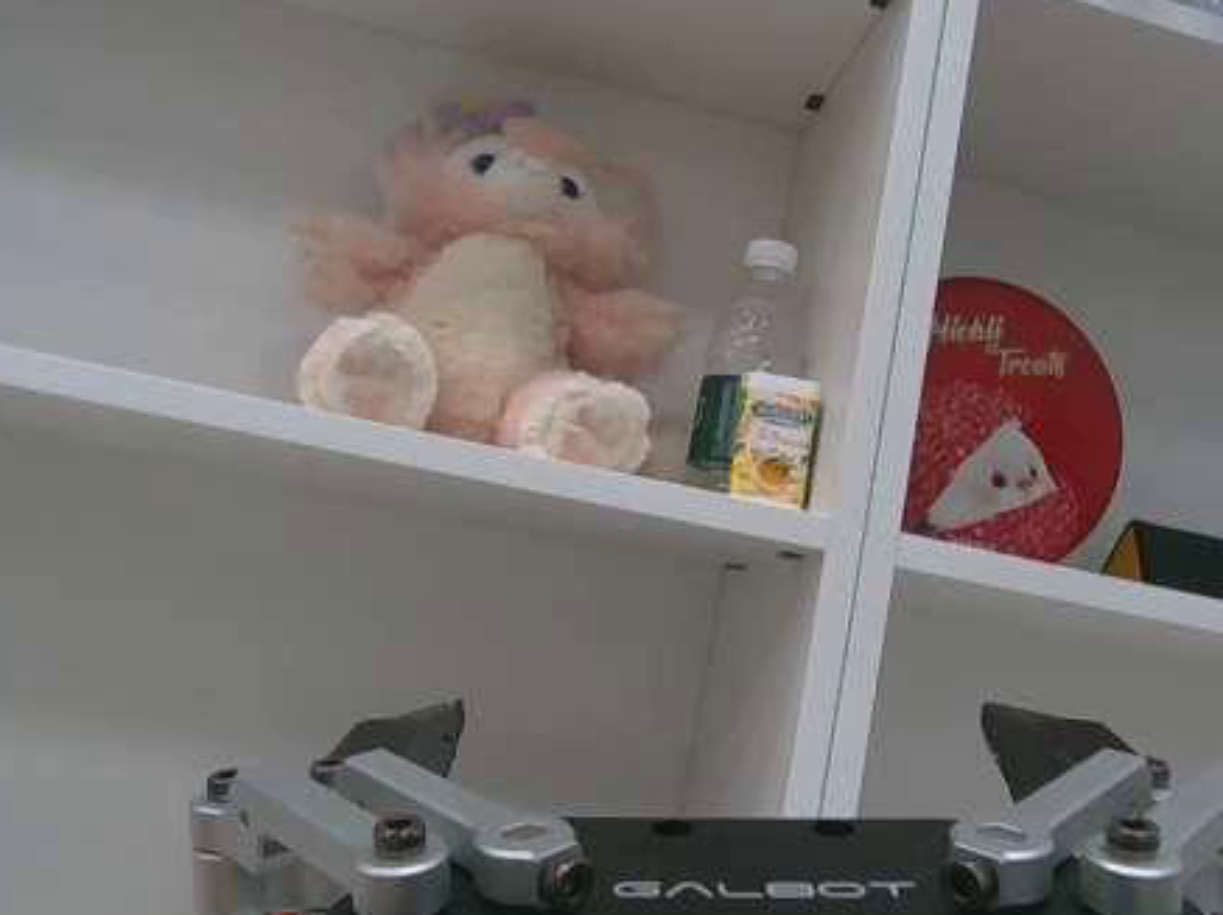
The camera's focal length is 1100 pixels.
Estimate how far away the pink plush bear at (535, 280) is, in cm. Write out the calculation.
Physical size ≈ 23.8 cm
Endpoints: (297, 231), (675, 310)
Size in the image = √((675 - 297)² + (310 - 231)²) = 386 px
Depth = focal length · physical size / size in the image = 1100 · 23.8 / 386 = 67.8 cm
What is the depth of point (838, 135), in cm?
72.7
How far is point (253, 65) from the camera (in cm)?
78.1
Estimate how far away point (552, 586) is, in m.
0.775
